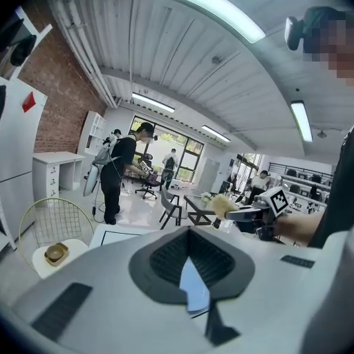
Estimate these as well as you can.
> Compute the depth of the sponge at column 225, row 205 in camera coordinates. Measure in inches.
About 11.1 in.
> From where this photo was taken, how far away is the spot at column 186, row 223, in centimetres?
Roughly 210.6 cm from the viewpoint.
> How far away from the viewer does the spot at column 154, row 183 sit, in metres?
Approximately 2.838 m.
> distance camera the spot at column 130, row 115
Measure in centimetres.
It's roughly 354.4 cm from the lens.
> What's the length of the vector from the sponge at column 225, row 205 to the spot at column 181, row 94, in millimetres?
About 2873 mm.
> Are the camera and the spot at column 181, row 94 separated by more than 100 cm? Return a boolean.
True
